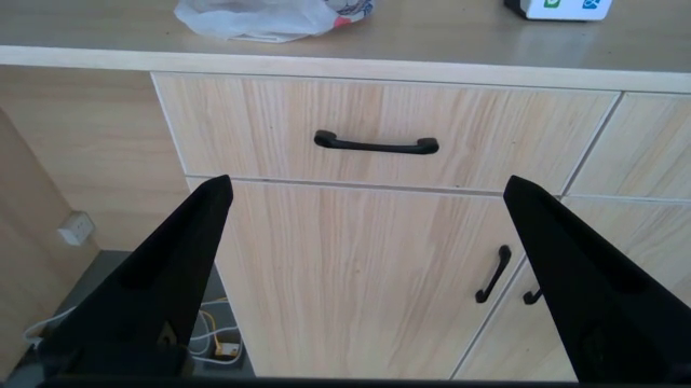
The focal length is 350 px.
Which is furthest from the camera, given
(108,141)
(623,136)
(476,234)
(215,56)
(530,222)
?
(108,141)

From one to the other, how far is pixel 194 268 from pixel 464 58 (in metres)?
0.312

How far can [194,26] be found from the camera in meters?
0.340

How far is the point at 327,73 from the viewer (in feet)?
1.062

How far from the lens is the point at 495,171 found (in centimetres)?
39.7

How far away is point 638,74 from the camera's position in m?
0.312

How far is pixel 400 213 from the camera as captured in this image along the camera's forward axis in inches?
17.80

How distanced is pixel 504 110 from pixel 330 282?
1.216ft

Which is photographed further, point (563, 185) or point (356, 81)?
point (563, 185)

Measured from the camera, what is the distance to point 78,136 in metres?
0.937

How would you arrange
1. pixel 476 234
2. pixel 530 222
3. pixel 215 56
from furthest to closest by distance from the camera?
pixel 476 234 > pixel 215 56 > pixel 530 222

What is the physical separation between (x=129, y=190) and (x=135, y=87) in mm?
384

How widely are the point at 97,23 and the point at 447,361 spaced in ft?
2.621

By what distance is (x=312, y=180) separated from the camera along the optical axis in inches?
16.55

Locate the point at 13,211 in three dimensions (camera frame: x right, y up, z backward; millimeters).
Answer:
(-928, -25, -971)

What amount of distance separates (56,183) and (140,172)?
30.1 cm

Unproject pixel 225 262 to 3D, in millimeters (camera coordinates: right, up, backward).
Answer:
(-190, -96, -554)

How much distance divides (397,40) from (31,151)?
1133 millimetres

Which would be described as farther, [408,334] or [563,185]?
[408,334]

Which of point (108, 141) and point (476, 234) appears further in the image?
point (108, 141)

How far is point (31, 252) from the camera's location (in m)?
1.049

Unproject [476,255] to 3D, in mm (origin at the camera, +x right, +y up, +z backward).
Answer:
(191, -78, -505)

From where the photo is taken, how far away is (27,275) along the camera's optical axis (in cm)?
105.6
